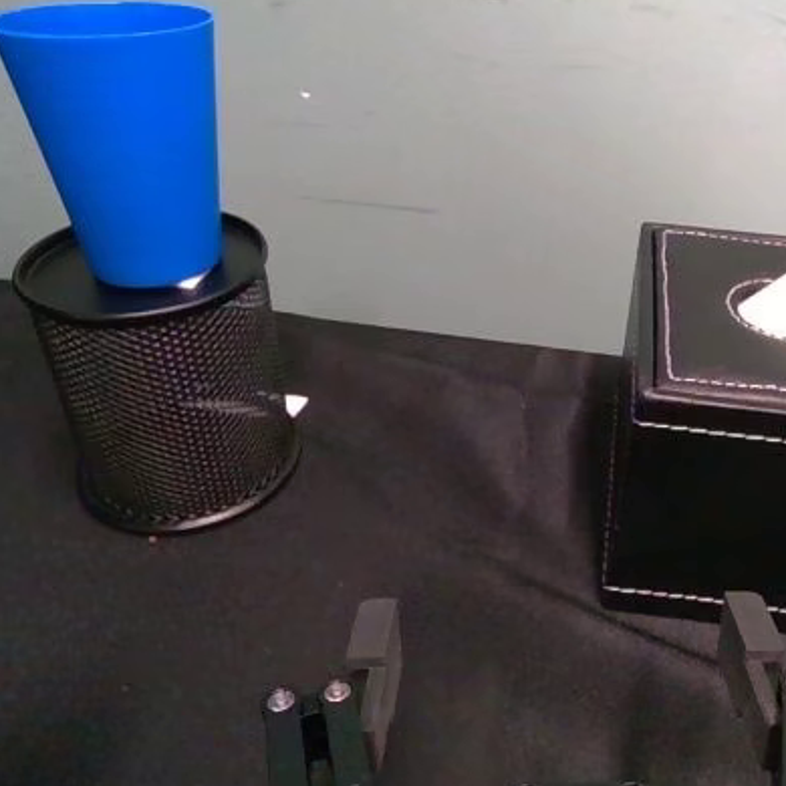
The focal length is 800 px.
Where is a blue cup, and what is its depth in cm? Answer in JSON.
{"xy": [115, 79], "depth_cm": 22.3}
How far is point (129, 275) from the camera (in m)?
0.26
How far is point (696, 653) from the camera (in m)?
0.27
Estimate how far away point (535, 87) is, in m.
0.61
